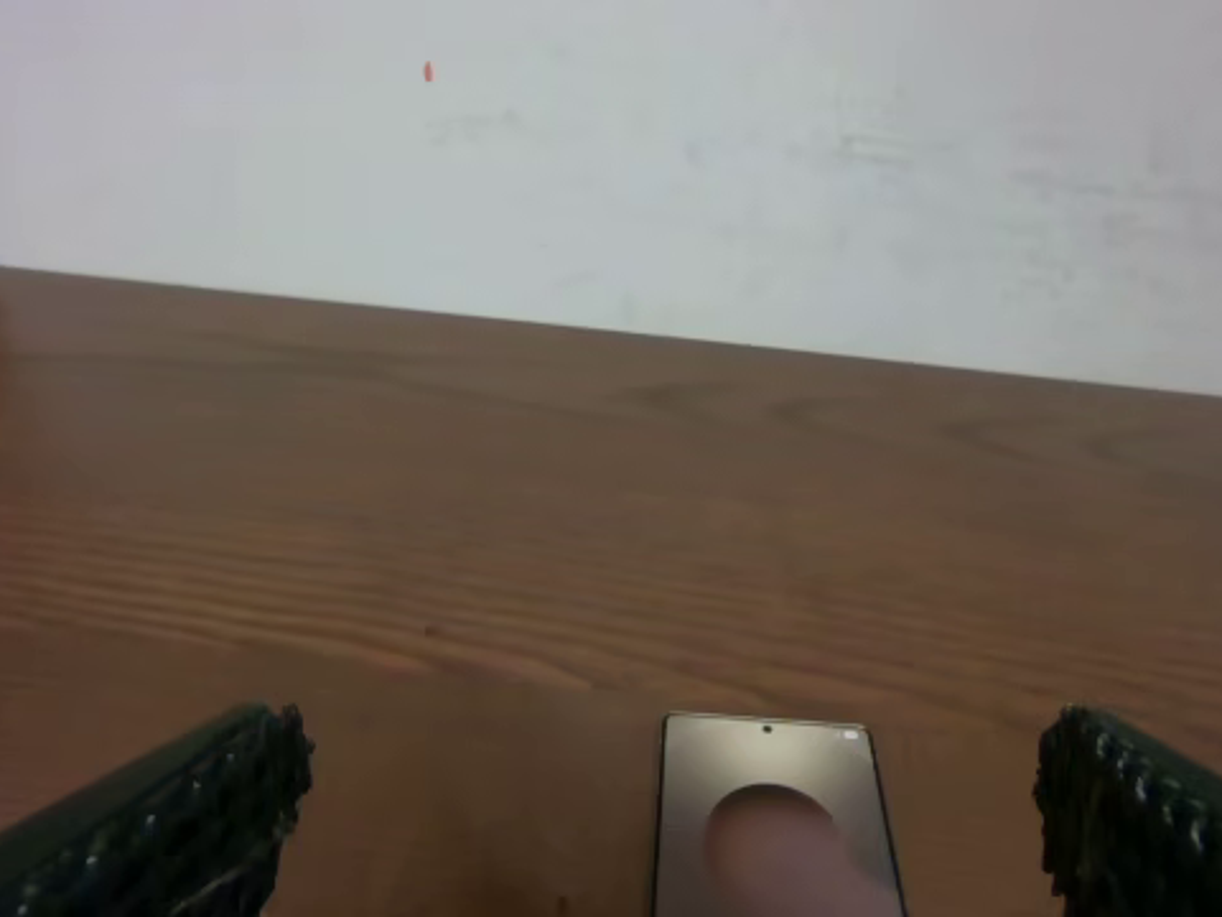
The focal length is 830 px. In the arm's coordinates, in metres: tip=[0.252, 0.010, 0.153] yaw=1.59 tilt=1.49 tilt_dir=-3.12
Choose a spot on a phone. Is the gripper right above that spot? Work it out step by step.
Phone: at (775, 849)
Where the gripper would land: below the image
Offset right in the image ≈ 0.047 m
Offset up in the image ≈ 0.096 m
Image right, in the arm's axes = (cos(yaw), sin(yaw)) = (cos(1.59), sin(1.59)) = (-0.019, 1.000)
Image up, in the arm's axes = (-sin(yaw), cos(yaw)) = (-1.000, -0.019)
Move = offset right × image right + offset up × image up = 0.047 × (-0.019, 1.000) + 0.096 × (-1.000, -0.019) = (-0.097, 0.045) m
Target = tip + move = (0.252, 0.010) + (-0.097, 0.045) = (0.155, 0.055) m
Distance to move = √((-0.097)² + 0.045²) = 0.107 m
Lined up (within 0.02 m)? 0.107 ≥ 0.02, so no
